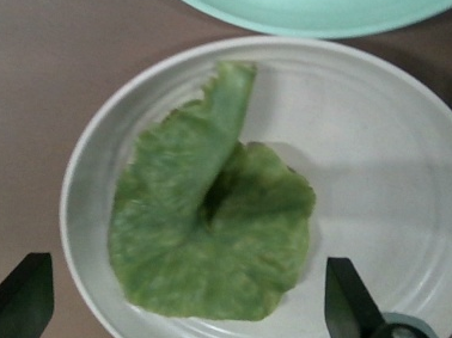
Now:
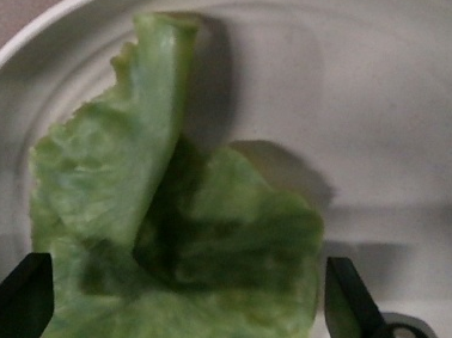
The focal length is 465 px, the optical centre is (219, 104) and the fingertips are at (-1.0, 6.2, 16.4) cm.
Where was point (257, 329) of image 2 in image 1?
[265, 267]
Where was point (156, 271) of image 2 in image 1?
[202, 223]
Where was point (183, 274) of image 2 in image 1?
[221, 227]
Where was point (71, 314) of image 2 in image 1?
[138, 252]
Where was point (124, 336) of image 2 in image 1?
[168, 272]
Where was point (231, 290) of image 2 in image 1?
[250, 239]
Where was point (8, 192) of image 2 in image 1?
[105, 165]
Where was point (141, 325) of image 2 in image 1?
[181, 265]
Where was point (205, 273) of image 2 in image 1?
[236, 227]
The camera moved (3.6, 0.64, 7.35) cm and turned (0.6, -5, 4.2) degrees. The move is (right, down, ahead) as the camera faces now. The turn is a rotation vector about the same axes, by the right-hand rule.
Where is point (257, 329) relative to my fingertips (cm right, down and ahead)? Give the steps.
Match in image 1: (265, 267)
Lens distortion: small
Corrected for the turn = (265, 267) rotated by (-0.6, 5, -4.2) degrees = (319, 269)
Disparity in x = 319 - 257 = 62 px
Pixels from centre = 319 - 219 = 100 px
Depth = (focal length × move right - pixels from centre × move ahead) / disparity = (465 × 3.6 - 100 × 7.35) / 62 = (1674 - 735) / 62 = 939 / 62 = 15.1 cm
Right of the camera = (x - centre x) × depth / focal length = (257 - 219) × 15.1 / 465 = 1.2 cm
Down from the camera = (y - centre y) × depth / focal length = (329 - 104) × 15.1 / 465 = 7.3 cm
Offset = (right, down, depth) - fingertips = (1.2, 7.3, 15.1) - (-1.0, 6.2, 16.4) = (2.2, 1.1, -1.3) cm
Between the fingers? maybe
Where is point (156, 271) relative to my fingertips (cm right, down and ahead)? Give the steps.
Match in image 1: (202, 223)
Lens distortion: small
Corrected for the turn = (202, 223) rotated by (-0.6, 5, -4.2) degrees = (252, 228)
Disparity in x = 252 - 156 = 96 px
Pixels from centre = 252 - 219 = 33 px
Depth = (focal length × move right - pixels from centre × move ahead) / disparity = (465 × 3.6 - 33 × 7.35) / 96 = (1674 - 242.55) / 96 = 1431.45 / 96 = 14.9 cm
Right of the camera = (x - centre x) × depth / focal length = (156 - 219) × 14.9 / 465 = -2.0 cm
Down from the camera = (y - centre y) × depth / focal length = (271 - 104) × 14.9 / 465 = 5.4 cm
Offset = (right, down, depth) - fingertips = (-2.0, 5.4, 14.9) - (-1.0, 6.2, 16.4) = (-1.0, -0.8, -1.5) cm
Between the fingers? yes
